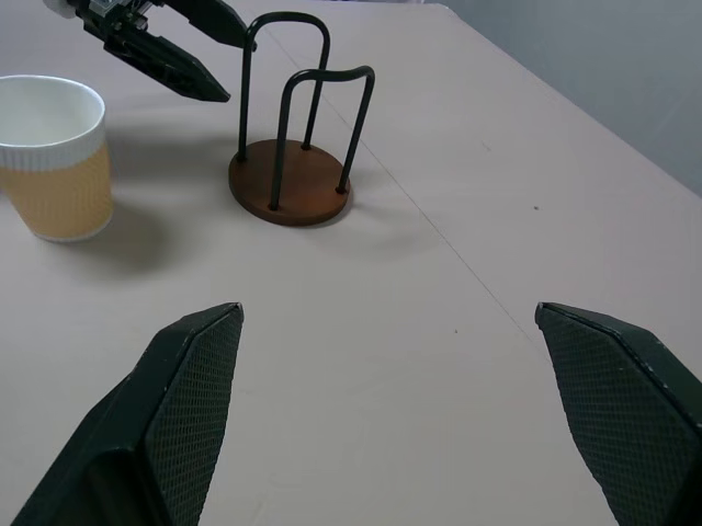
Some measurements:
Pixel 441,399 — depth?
About 10.4 inches
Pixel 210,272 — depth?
About 11.5 inches
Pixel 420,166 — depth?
About 16.6 inches
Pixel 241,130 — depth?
About 13.7 inches
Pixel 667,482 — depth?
About 2.5 inches
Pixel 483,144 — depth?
About 18.6 inches
